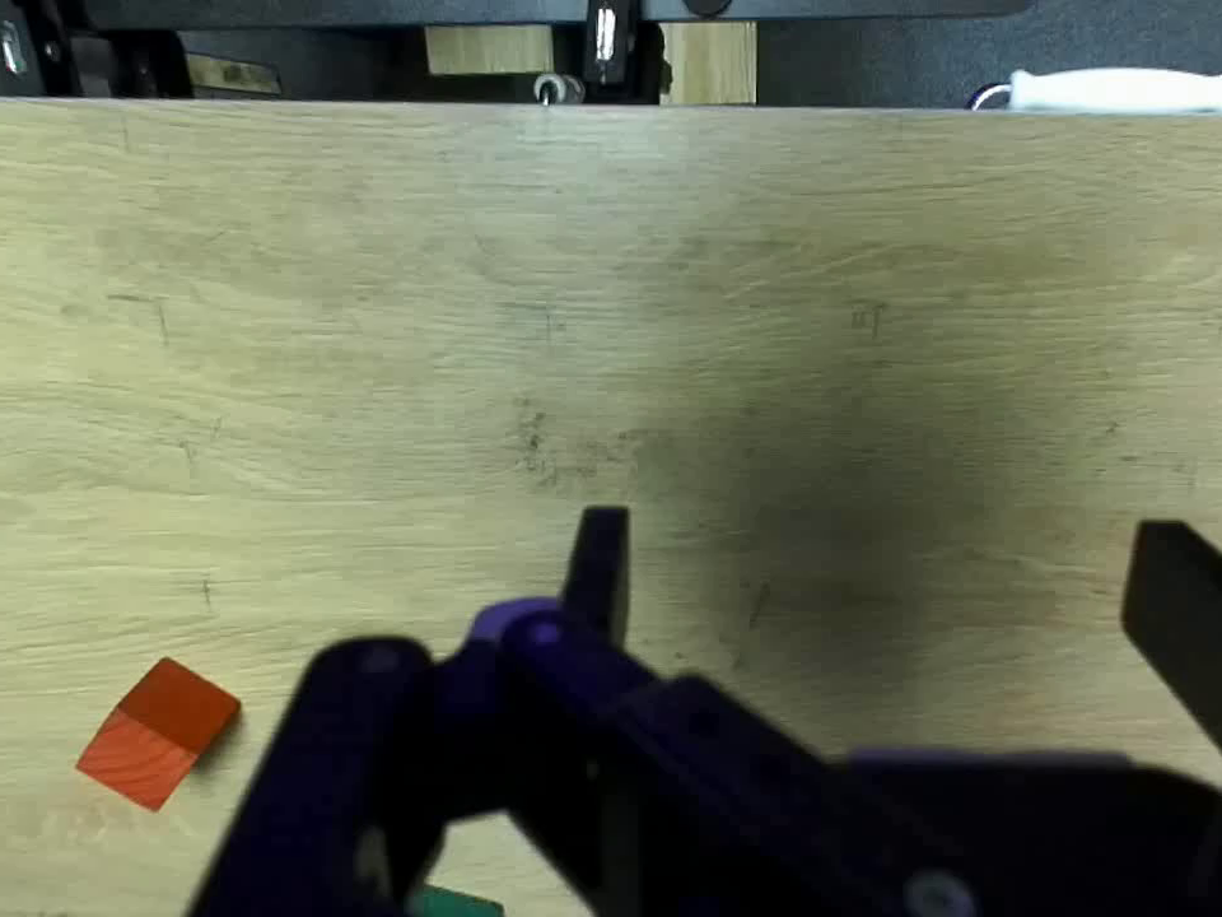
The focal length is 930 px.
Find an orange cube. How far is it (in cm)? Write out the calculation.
Position in the image: (158, 732)
Edges: (117, 705), (197, 763)
Apparent size = √((197 - 117)² + (763 - 705)²) = 99 px
Real size ≈ 4.1 cm
Distance from the camera = focal length × real size / apparent size = 930 × 4.1 / 99 = 38.5 cm
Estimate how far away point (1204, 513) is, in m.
0.380
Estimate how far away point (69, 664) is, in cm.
42.5
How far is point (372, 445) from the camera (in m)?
0.382
